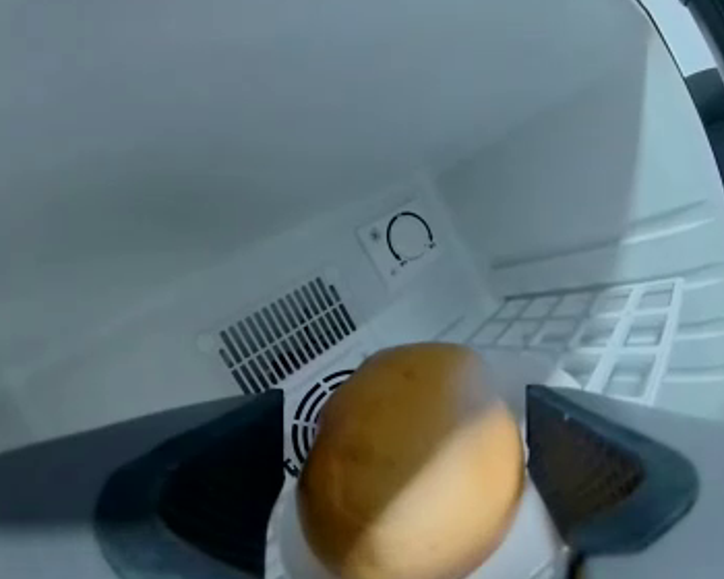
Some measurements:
Euclidean the round golden-brown bun at (408, 460)–the thermostat dial at (408, 238) (cm): 21.0
depth to the spot at pixel (454, 255) (cm): 28.2
distance from camera to the thermostat dial at (408, 238) (cm): 26.1
deeper object, the round golden-brown bun at (408, 460) vs the spot at pixel (514, 342): spot at pixel (514, 342)
depth of the spot at pixel (381, 369) (cm): 9.3
